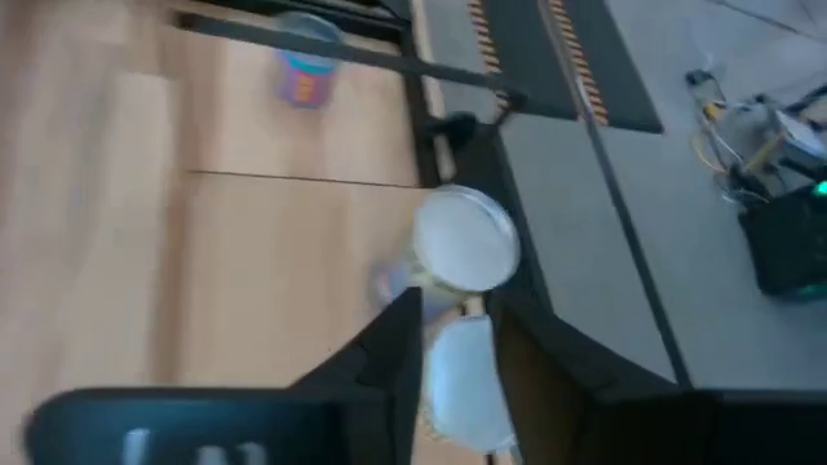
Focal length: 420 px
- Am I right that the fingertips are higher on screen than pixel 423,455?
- Yes.
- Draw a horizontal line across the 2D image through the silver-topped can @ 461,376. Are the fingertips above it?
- Yes.
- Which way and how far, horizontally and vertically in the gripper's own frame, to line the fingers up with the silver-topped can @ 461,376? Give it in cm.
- Go 1.3 centimeters right and 9.0 centimeters down.
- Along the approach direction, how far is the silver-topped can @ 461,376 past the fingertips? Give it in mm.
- Looks like 85 millimeters.
